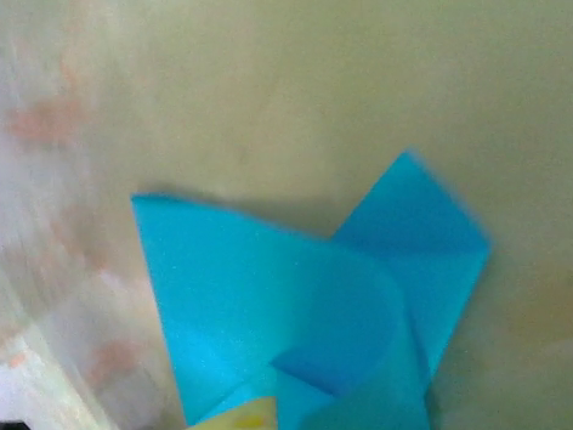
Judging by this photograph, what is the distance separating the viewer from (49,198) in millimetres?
158

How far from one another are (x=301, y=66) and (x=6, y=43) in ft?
0.389

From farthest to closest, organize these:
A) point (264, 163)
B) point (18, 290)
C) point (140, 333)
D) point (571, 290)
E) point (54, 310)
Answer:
point (18, 290), point (54, 310), point (140, 333), point (264, 163), point (571, 290)

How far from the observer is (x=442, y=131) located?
5.5cm

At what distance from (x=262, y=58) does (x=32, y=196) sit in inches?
5.30

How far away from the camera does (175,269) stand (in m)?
0.104

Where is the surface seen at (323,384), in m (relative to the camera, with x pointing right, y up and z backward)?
(0.006, -0.029, -0.081)

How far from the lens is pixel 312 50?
0.211 feet

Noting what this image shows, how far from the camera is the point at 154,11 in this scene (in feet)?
0.281

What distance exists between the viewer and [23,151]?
0.531 feet

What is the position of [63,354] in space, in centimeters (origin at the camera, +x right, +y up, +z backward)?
(-10.3, -6.4, -21.3)

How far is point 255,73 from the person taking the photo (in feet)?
0.239

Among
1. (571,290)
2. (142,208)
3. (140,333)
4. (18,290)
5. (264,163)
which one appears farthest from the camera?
(18,290)

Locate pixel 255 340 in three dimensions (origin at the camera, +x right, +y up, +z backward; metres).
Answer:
(-0.006, -0.024, -0.091)

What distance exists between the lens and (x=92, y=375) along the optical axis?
189 millimetres

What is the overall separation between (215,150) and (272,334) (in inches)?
1.39

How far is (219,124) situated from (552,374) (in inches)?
2.43

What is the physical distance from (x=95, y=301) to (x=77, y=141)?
2.31 inches

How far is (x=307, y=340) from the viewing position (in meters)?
0.081

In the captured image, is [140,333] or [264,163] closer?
[264,163]

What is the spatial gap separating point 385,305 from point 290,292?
1.9 centimetres

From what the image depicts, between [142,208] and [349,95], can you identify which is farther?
[142,208]

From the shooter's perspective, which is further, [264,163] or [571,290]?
[264,163]
